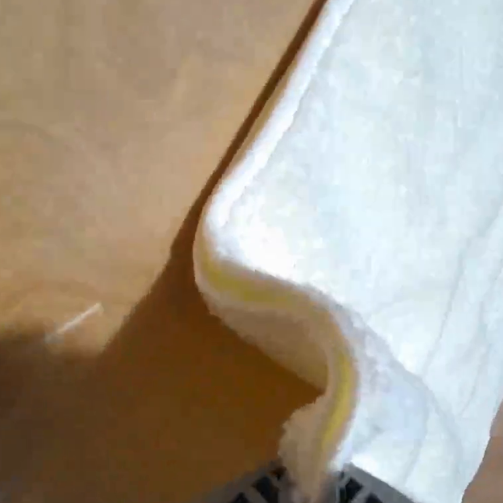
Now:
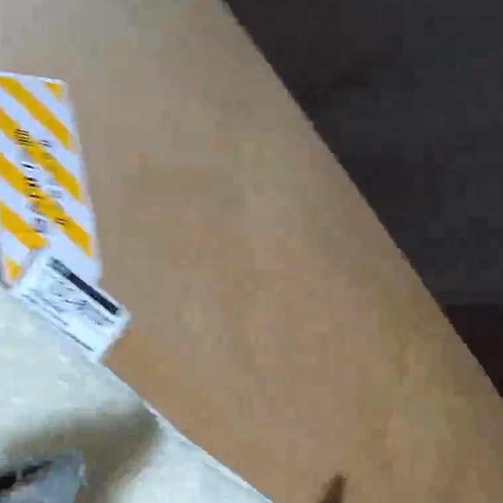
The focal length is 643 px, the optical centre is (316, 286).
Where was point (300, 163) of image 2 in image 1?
out of view
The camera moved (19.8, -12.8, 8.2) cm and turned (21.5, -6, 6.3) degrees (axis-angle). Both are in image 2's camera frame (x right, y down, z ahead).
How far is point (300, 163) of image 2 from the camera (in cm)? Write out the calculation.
Match in image 1: out of view, so can't triangulate
Depth ≈ 31.4 cm
